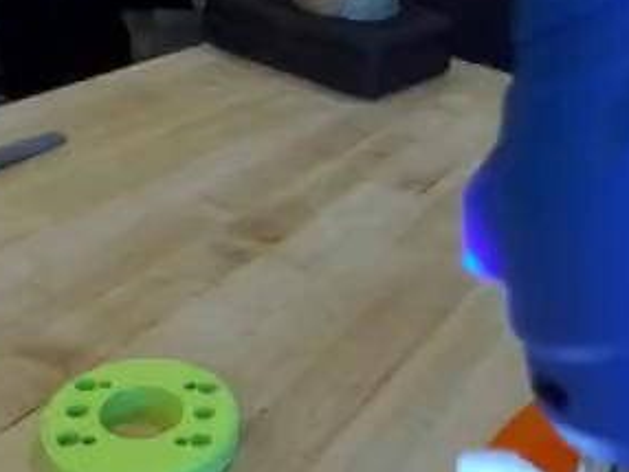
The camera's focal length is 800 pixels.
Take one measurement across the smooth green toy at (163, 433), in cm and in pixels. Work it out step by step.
Real size ≈ 8.7 cm
Endpoints: (40, 433), (236, 433)
Apparent size = 236 - 40 = 196 px
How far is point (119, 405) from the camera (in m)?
0.39
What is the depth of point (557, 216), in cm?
8.5
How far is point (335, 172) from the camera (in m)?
0.68
